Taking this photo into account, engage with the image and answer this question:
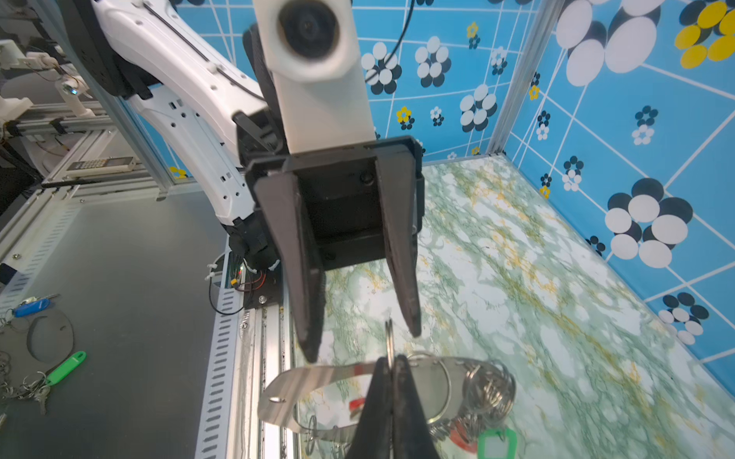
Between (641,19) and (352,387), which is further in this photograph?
(641,19)

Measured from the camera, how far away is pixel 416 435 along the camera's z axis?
61 millimetres

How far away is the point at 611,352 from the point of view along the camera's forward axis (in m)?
0.45

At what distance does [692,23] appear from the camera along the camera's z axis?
0.40 meters

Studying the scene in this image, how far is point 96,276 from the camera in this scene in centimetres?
56.3

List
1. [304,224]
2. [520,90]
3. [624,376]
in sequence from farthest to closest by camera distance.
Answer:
[520,90]
[624,376]
[304,224]

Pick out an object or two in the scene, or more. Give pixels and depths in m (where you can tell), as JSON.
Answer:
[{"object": "keyring", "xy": [318, 376]}, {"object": "table", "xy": [538, 278], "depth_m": 0.551}]

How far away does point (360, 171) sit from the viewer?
14.0 centimetres

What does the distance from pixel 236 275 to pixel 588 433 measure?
0.66 meters

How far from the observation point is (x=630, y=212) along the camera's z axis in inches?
21.24

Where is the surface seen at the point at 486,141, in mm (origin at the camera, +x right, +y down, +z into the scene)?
(429, -294, 894)

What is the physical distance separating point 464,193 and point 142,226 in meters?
0.80

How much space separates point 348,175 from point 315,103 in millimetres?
36

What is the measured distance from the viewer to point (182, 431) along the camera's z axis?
40.5 cm

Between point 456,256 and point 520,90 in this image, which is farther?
point 520,90

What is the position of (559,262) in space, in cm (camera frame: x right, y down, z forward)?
(44.7, 7.3, 57.6)

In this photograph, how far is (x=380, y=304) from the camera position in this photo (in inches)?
20.44

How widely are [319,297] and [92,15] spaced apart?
361 millimetres
